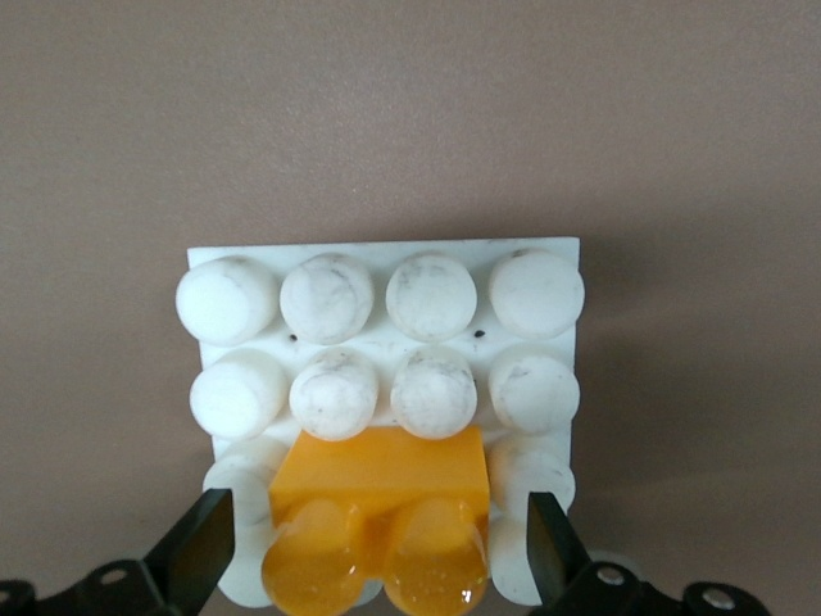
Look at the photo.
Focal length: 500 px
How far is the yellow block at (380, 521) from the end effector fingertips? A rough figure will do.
around 1 in
